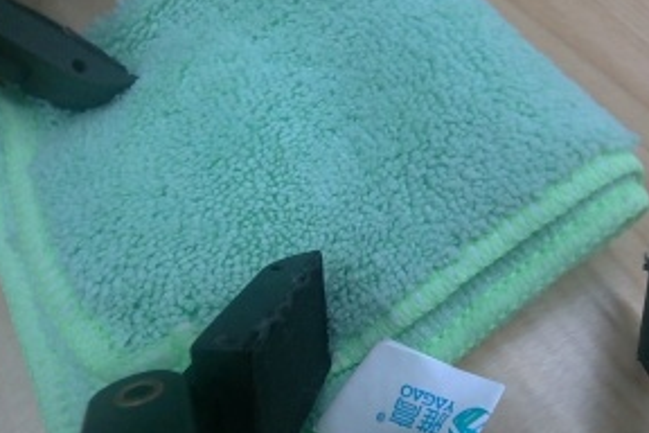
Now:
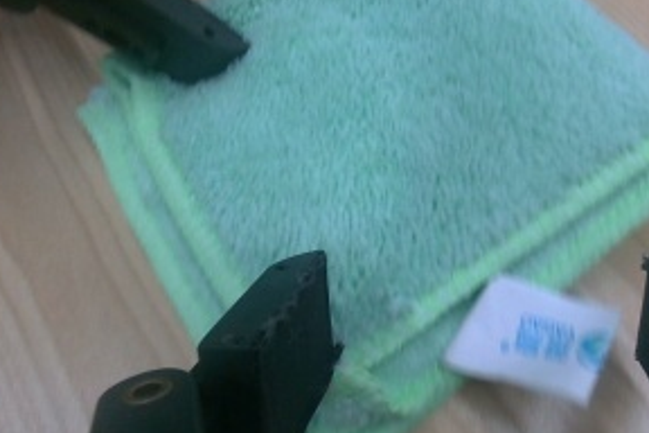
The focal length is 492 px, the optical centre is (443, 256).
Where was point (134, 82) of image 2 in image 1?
moved
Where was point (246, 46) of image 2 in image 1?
moved
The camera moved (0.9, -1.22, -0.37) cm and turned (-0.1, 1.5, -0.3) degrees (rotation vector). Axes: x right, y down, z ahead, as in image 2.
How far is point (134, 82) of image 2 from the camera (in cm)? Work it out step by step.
In image 1: it moved, so can't triangulate
Depth ≈ 13.1 cm
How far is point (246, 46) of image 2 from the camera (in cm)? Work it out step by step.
In image 1: it moved, so can't triangulate
Depth ≈ 13.2 cm
